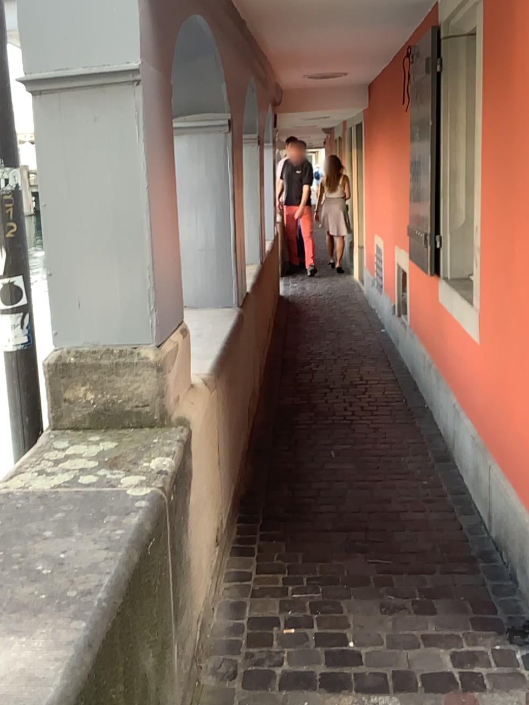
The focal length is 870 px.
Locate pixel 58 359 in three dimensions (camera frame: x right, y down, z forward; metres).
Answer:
(-0.57, 0.02, 2.41)

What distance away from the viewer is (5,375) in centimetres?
255

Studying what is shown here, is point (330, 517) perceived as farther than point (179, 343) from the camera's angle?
Yes

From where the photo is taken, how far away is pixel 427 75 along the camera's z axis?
4516 millimetres

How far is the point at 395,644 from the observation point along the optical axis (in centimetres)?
255

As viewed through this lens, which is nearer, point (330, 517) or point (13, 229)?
point (13, 229)

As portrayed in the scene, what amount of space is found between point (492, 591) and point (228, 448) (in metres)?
1.46

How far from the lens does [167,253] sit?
240 cm

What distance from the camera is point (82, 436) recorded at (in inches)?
92.8

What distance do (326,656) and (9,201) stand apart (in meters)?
1.58

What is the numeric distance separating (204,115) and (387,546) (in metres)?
2.14

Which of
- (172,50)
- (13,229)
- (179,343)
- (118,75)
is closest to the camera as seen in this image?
(118,75)

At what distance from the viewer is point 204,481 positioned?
2772 millimetres

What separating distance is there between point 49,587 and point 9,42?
1550 millimetres

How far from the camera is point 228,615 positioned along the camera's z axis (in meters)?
2.71

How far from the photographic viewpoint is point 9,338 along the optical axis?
255 centimetres

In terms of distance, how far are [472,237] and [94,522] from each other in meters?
2.56

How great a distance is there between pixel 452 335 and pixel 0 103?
99.7 inches

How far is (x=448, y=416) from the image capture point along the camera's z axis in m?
4.34

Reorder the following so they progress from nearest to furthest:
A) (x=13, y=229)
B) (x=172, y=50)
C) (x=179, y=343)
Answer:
(x=13, y=229), (x=179, y=343), (x=172, y=50)

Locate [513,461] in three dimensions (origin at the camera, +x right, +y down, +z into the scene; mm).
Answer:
(829, 362, 2925)

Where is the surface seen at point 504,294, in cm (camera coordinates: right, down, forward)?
(82, -20, 296)
